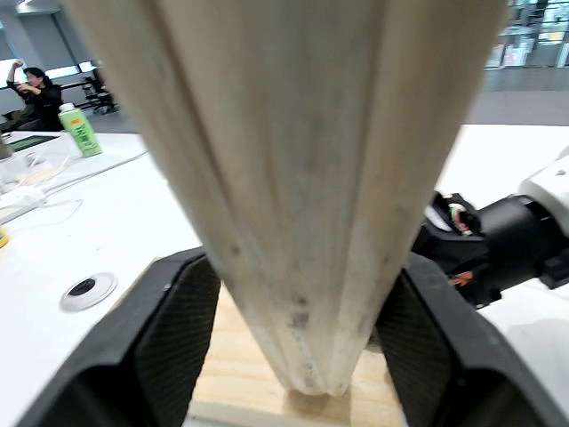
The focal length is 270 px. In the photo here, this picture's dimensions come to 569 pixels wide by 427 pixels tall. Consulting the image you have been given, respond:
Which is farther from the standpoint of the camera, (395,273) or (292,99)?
(395,273)

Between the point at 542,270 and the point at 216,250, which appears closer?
the point at 216,250

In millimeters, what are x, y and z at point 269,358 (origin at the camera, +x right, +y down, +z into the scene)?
(-8, 49, 106)

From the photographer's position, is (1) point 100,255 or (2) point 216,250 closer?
(2) point 216,250

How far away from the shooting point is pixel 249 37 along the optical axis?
0.029 m

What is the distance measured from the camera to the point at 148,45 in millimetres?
31

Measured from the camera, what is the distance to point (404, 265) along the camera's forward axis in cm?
6.7

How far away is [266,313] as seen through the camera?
2.91 inches

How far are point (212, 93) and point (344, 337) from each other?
2.89 inches

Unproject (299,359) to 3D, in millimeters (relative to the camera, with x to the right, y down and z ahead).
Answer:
(3, 46, 98)

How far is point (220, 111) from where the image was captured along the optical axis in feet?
0.117

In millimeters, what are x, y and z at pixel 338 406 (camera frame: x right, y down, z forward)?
(26, 95, 148)

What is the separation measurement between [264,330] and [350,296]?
0.033m

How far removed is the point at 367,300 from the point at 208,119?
5.3 centimetres

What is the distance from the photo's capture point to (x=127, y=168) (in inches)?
21.38

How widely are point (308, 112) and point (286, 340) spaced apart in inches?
2.80

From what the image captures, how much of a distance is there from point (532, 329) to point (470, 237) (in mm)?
103

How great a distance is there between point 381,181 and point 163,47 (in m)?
0.034

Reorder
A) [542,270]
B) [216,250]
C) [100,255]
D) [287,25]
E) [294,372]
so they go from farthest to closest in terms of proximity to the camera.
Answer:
1. [100,255]
2. [542,270]
3. [294,372]
4. [216,250]
5. [287,25]

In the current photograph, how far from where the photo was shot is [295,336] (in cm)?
8.2

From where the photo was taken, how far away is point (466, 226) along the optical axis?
0.156 m

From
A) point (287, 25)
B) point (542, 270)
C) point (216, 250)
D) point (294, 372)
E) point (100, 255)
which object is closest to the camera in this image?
point (287, 25)

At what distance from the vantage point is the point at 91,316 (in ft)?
0.791
